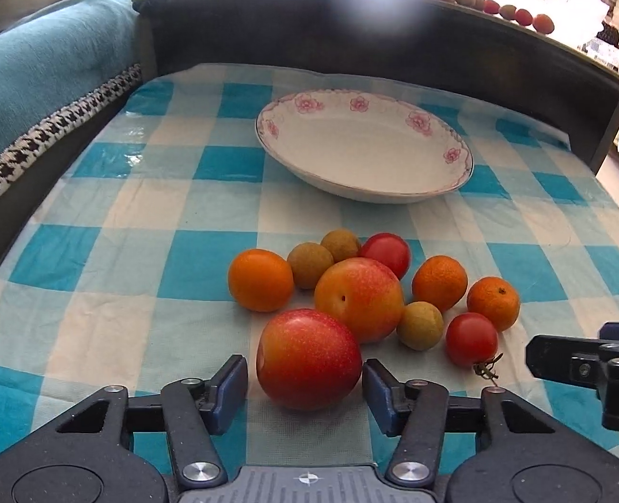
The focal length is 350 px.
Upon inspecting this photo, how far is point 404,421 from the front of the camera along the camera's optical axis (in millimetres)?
96

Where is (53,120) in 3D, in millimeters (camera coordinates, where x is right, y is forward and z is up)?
(-223, 237, 122)

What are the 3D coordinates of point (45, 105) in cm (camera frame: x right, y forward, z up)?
(-22.7, 22.6, 13.4)

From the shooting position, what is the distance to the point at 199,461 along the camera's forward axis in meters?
0.06

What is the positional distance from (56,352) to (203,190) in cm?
16.0

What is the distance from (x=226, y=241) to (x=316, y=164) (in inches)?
4.20

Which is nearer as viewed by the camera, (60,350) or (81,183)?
(60,350)

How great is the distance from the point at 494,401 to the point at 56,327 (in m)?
0.21

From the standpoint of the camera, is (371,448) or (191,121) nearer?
(371,448)

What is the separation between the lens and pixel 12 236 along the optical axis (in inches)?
7.77

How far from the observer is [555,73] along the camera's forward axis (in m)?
0.33

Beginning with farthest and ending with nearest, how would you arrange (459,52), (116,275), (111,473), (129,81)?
1. (129,81)
2. (459,52)
3. (116,275)
4. (111,473)

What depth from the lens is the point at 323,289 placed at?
0.554 feet

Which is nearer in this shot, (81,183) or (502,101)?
(81,183)

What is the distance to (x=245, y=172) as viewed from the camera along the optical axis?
28.4 cm

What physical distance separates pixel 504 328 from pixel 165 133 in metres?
0.33

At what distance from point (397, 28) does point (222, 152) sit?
9.17 inches

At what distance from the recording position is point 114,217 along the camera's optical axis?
0.23m

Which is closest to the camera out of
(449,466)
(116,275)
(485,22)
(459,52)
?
(449,466)

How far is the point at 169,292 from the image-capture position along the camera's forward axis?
19.4 cm

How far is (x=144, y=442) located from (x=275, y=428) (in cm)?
6.2

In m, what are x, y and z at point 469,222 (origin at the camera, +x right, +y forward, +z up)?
(0.128, 0.264, 0.025)

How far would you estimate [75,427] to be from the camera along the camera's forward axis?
69 millimetres
